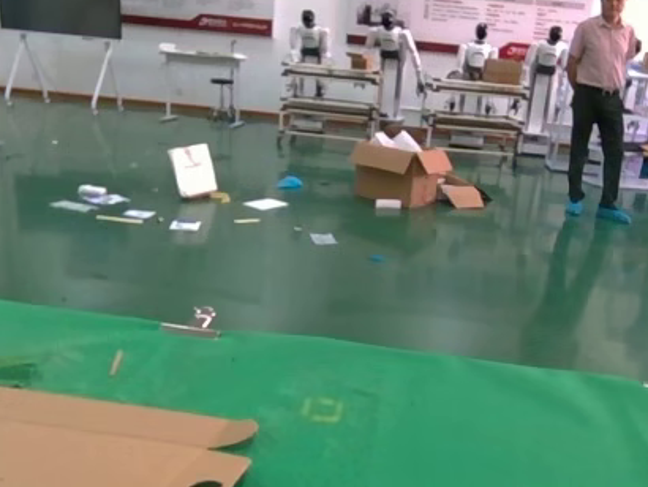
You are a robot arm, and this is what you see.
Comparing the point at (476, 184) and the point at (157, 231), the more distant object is the point at (476, 184).
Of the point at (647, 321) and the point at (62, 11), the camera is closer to the point at (647, 321).
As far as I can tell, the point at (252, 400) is 0.6 m from the camera.
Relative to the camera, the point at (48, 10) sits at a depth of 6.4 m.
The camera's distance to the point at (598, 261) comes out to 3.5 m.
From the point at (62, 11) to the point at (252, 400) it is 6.7 m.
